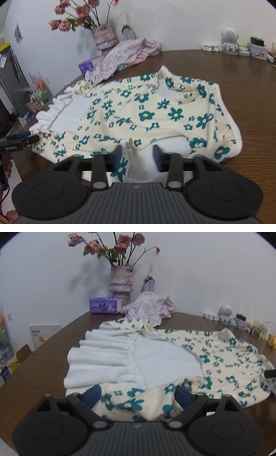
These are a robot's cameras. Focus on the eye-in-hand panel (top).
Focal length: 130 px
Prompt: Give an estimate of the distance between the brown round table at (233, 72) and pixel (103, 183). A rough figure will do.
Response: approximately 432 mm

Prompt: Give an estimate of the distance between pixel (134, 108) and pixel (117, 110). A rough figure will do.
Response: approximately 41 mm

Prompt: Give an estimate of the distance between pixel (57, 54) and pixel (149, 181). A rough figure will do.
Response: approximately 1409 mm

